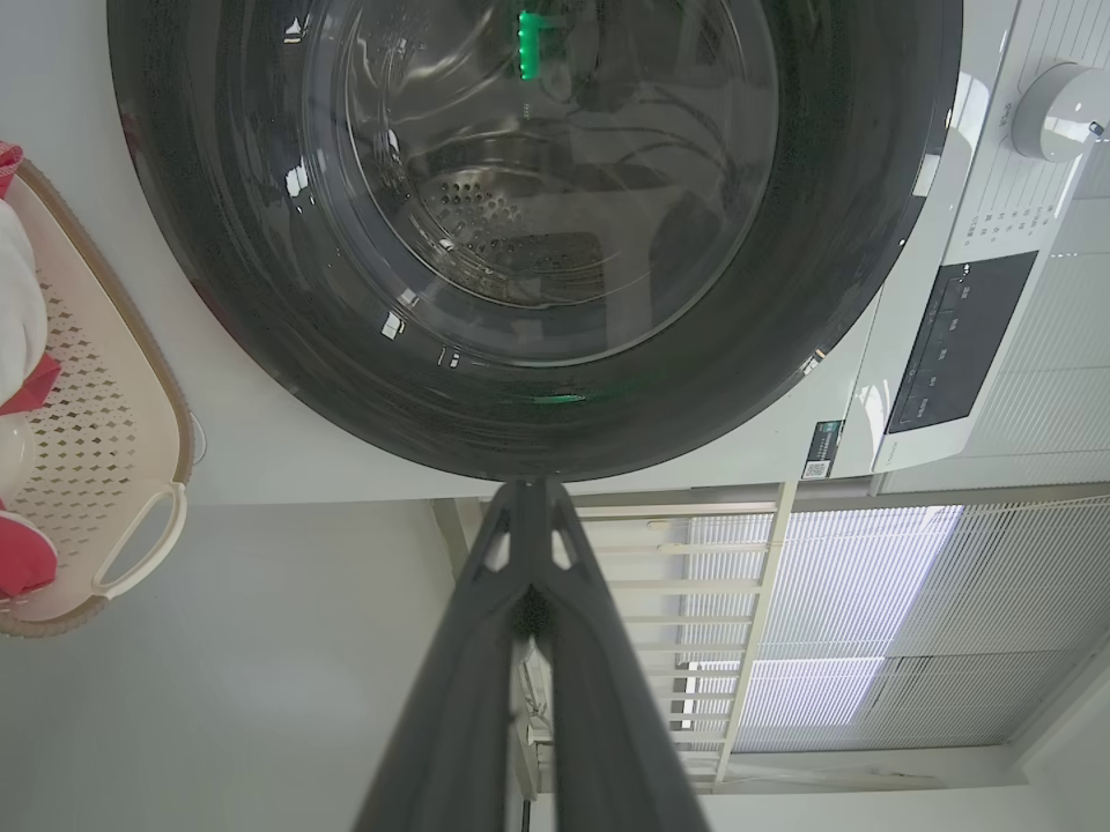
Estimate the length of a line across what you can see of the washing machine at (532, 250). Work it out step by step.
Real size ≈ 61.7 cm
Opposite edges: (171, 250), (1048, 250)
Size in the image = 1048 − 171 = 877 px
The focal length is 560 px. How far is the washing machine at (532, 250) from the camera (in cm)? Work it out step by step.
Distance from the camera = focal length × real size ÷ size in the image = 560 × 61.7 ÷ 877 = 39.4 cm
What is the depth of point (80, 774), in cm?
49.6
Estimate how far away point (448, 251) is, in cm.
44.0
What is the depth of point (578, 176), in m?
0.403
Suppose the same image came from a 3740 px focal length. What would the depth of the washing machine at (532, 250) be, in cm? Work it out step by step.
Distance from the camera = focal length × real size ÷ size in the image = 3740 × 61.7 ÷ 877 = 263.1 cm
